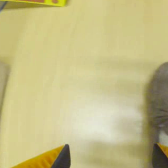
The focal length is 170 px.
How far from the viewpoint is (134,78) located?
30.3 centimetres

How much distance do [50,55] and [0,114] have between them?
0.180 metres

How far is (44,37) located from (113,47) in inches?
6.34

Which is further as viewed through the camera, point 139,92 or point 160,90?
point 139,92

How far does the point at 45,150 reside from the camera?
28.4 centimetres

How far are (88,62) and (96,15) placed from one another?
139 mm

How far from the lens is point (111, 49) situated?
1.081 ft

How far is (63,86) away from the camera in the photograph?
32.5 cm

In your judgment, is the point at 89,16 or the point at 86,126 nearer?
the point at 86,126

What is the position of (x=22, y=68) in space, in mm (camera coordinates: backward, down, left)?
(-355, -37, 136)

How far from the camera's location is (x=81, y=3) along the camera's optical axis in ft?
1.266

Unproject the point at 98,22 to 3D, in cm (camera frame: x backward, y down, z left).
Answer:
(-35.6, -15.7, -2.9)

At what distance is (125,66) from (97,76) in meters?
0.058

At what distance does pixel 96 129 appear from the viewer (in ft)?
0.940

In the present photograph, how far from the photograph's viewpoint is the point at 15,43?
1.256 feet

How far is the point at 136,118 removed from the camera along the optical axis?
0.280 metres

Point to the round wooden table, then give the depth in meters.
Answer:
(100, 60), 0.328 meters

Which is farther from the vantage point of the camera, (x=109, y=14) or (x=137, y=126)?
(x=109, y=14)
